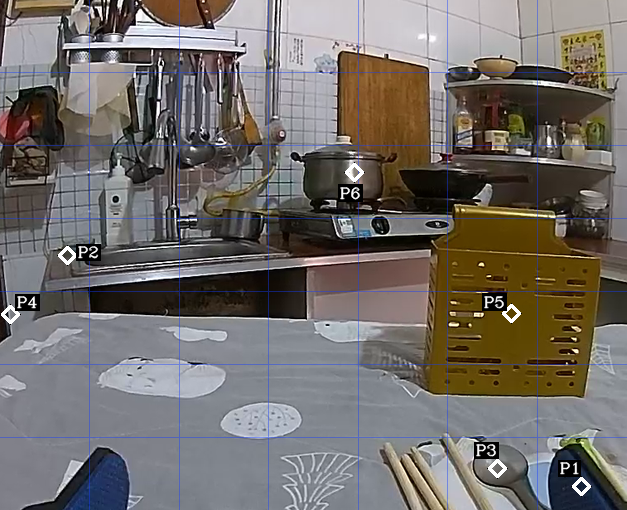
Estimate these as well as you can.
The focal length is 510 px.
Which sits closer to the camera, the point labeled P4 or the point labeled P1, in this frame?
In the depth comparison of the point labeled P4 and the point labeled P1, the closer one is the point labeled P1.
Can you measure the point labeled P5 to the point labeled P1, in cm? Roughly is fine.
Measured point to point, the point labeled P5 and the point labeled P1 are 36 centimeters apart.
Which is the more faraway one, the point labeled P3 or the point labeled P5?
Between the point labeled P3 and the point labeled P5, the more distant from the lens is the point labeled P5.
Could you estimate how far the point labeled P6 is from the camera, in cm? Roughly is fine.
The point labeled P6 sits 149 centimeters from the camera.
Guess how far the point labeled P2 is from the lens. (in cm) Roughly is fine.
The image puts the point labeled P2 at a depth of 131 centimeters.
